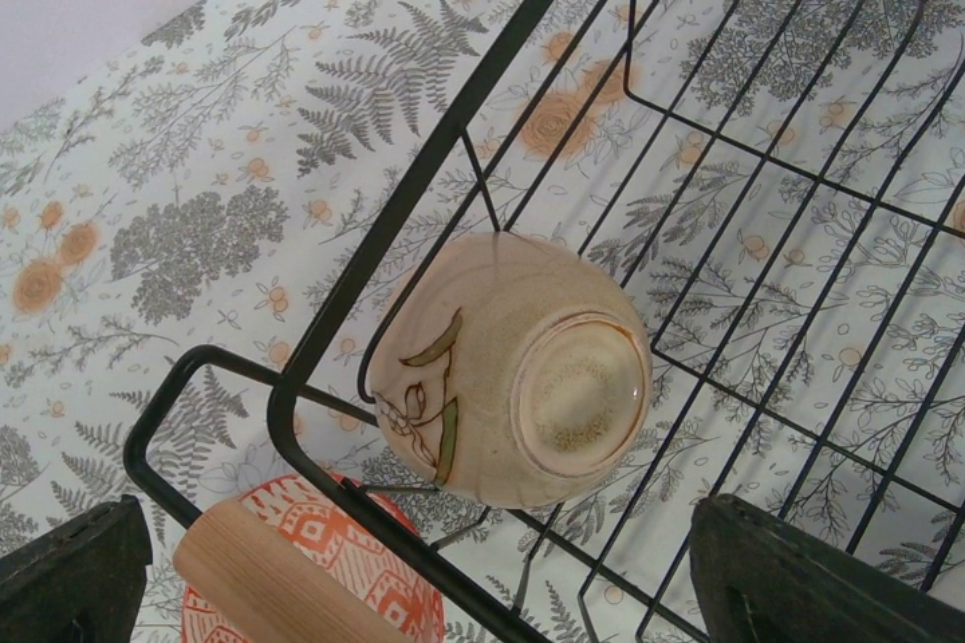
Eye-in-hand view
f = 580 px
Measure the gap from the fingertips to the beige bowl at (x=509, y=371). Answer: ~10.1 centimeters.
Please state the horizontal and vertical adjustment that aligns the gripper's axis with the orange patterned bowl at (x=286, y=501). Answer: Left: 6.1 centimeters and down: 12.5 centimeters.
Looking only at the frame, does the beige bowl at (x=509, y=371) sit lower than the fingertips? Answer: No.
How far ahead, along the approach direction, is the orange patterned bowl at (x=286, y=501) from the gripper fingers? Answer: ~14.3 centimeters.
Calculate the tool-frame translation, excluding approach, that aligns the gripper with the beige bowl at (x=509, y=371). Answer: Right: 3.1 centimeters and down: 2.4 centimeters.
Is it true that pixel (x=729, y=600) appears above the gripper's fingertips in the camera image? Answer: No.
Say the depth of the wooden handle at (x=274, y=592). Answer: ~10.3 centimeters.
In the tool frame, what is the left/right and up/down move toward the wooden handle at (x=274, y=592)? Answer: Left: 2.5 centimeters and down: 1.6 centimeters.
